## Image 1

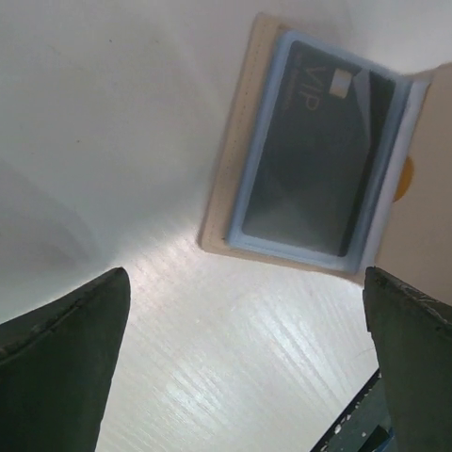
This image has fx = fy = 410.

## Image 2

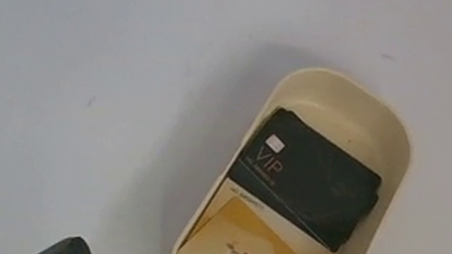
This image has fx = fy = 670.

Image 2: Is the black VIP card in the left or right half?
right
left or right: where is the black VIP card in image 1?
right
